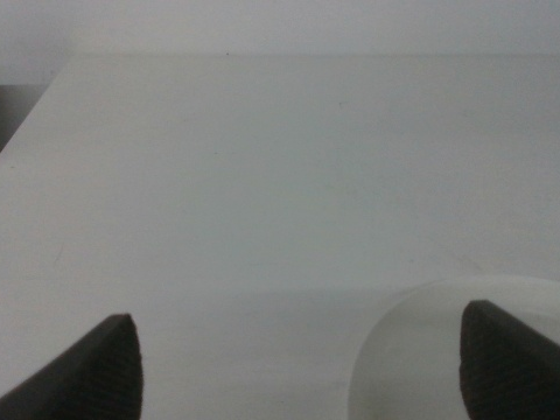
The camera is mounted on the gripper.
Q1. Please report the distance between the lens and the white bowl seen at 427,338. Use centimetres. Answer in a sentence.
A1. Relative to the camera, the white bowl seen at 427,338 sits at a depth of 28.5 cm.

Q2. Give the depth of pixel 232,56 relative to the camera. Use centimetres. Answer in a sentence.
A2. From the viewpoint of this photo, pixel 232,56 is 61.7 cm away.

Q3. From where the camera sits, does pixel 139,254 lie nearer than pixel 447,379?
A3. no

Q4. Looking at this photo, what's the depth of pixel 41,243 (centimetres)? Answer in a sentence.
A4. Pixel 41,243 lies at roughly 34.8 cm from the camera.

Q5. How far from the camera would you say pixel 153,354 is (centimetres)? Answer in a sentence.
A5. Pixel 153,354 has a depth from the camera of 27.9 cm.

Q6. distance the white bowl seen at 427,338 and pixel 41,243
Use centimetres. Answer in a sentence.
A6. A string stretched from the white bowl seen at 427,338 to pixel 41,243 would measure 24.8 cm.

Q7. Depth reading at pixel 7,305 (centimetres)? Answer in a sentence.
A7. From the look of it, pixel 7,305 is 30.5 cm from the camera.

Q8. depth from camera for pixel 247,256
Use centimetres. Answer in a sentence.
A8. From the lens, pixel 247,256 is about 34.0 cm away.

